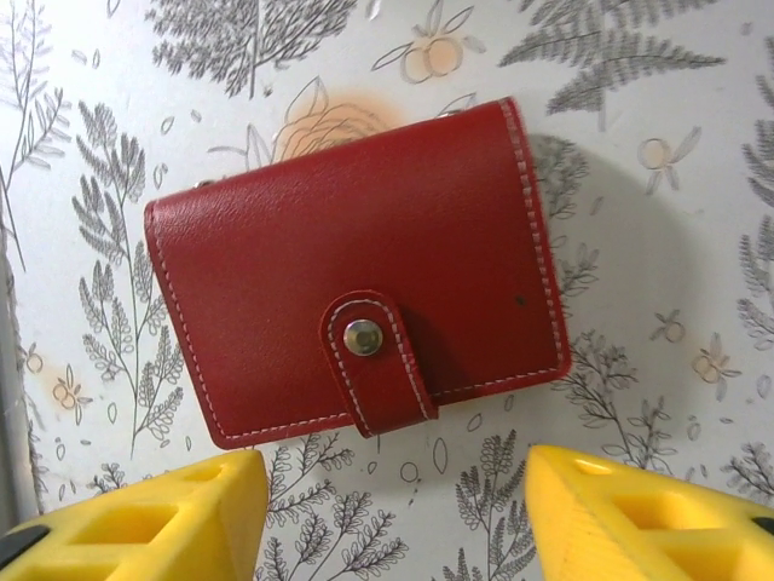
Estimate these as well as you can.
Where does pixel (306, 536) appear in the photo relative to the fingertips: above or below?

below

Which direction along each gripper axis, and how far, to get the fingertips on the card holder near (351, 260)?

0.011 metres left / 0.027 metres up / 0.044 metres forward

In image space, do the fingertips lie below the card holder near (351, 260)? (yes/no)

yes

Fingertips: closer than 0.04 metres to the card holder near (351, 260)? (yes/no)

no

